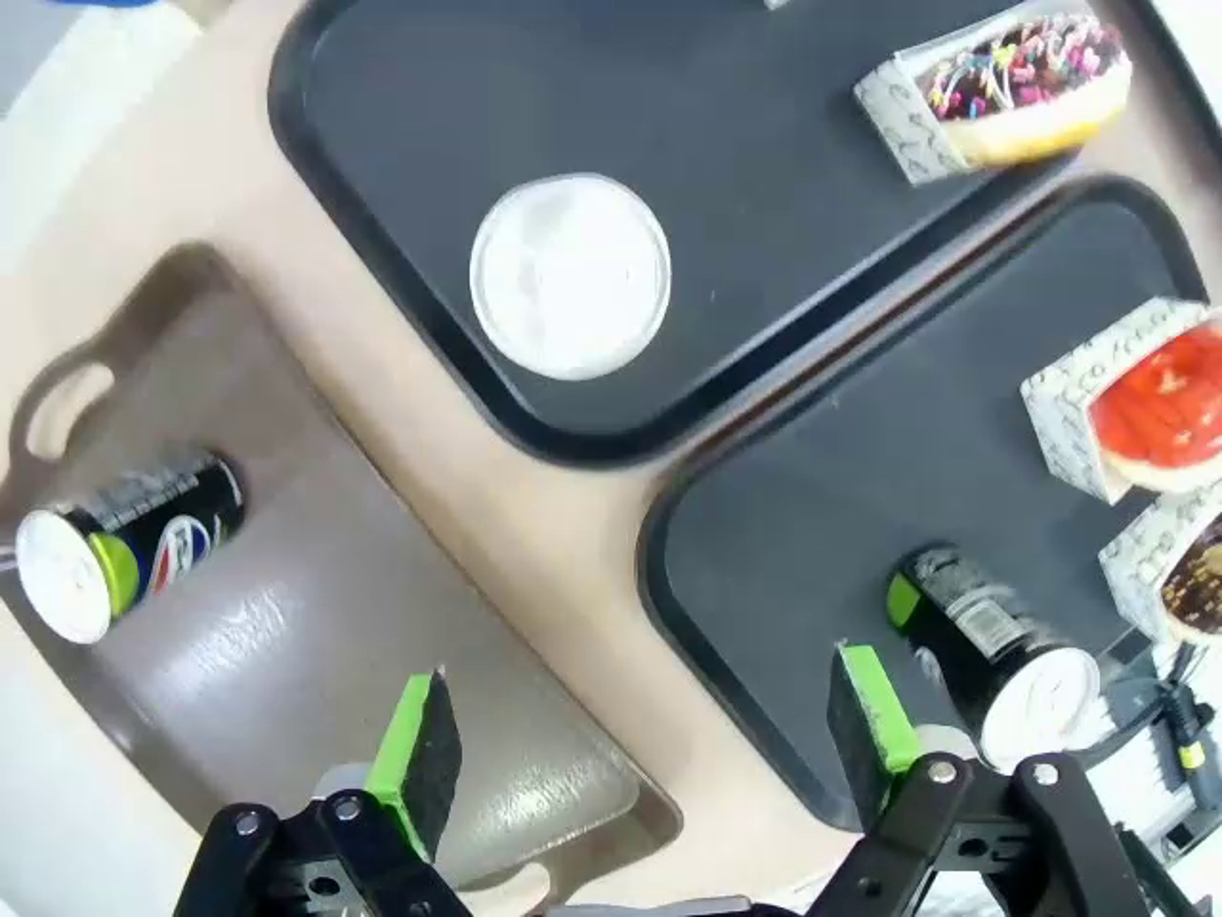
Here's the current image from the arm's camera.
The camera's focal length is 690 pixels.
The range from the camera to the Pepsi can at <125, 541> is 21 cm.
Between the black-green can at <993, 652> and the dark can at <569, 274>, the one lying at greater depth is the dark can.
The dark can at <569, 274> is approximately 9 cm in width.
